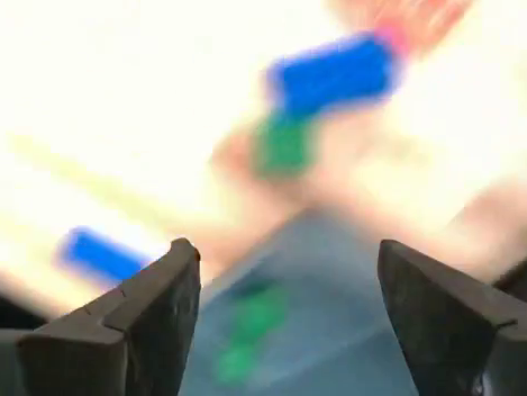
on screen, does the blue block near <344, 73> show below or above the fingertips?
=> The blue block near <344, 73> appears above the fingertips in the image.
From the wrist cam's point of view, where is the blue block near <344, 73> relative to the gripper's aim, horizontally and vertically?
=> Shift 1.5 in right and 1.9 in up.
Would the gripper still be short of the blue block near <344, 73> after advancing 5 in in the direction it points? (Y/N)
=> N.
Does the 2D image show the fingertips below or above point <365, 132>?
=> In the 2D image, the fingertips are below point <365, 132>.
